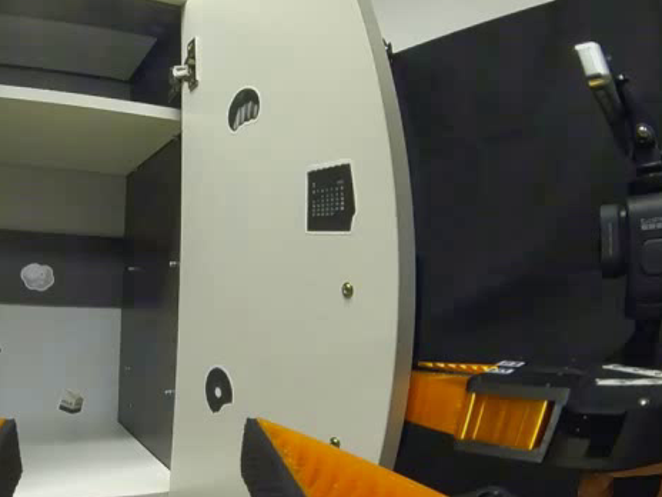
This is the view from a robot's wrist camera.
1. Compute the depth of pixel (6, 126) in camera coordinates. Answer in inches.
15.3 inches.
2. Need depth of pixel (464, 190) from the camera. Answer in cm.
115.3 centimetres.
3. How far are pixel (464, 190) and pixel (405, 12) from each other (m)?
0.711 metres.
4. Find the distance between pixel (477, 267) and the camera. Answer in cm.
110.6 centimetres.
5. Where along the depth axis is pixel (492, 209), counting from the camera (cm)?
109.2 centimetres.
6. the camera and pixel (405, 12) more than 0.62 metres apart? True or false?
True.
